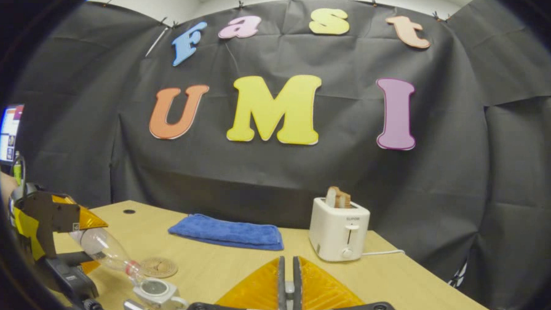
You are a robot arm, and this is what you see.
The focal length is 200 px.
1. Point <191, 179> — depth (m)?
0.755
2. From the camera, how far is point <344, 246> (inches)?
16.5
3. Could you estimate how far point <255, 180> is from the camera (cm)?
70.6
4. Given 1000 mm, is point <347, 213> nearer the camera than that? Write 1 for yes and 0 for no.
1
